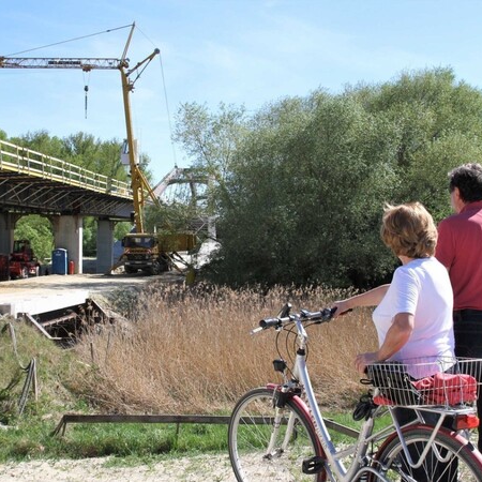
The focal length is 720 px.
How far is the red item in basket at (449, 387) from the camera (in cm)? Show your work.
Edges: (413, 384), (477, 388)
Real size ≈ 30.0 cm
Apparent size = √((477 - 413)² + (388 - 384)²) = 64 px
Depth = focal length · real size / apparent size = 720 · 30.0 / 64 = 337.5 cm
